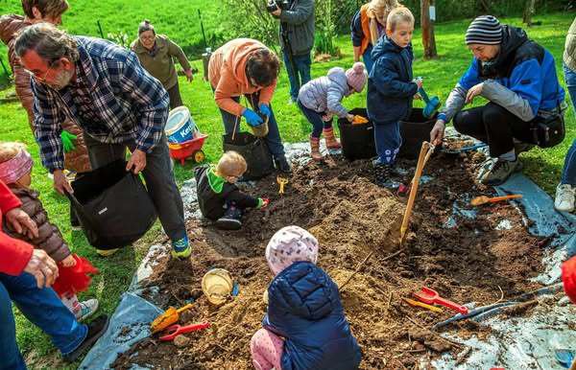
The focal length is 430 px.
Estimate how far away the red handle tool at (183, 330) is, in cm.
277.9
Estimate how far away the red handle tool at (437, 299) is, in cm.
273.6
